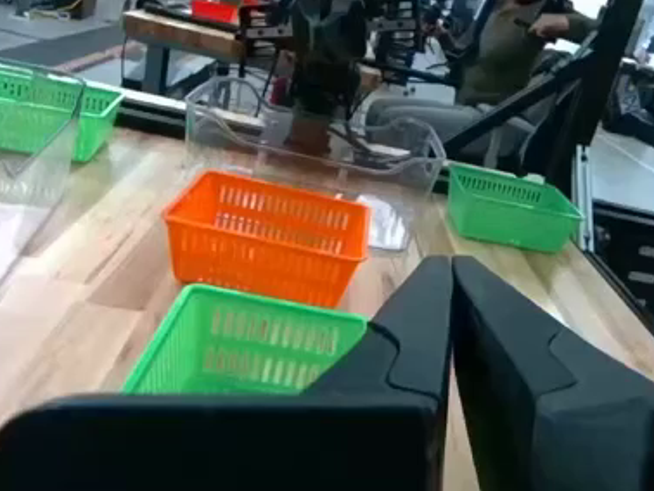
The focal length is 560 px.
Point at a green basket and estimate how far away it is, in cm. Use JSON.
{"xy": [509, 210], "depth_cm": 65.1}
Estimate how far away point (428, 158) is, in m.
0.69
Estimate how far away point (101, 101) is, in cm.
63.5
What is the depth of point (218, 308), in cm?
33.6
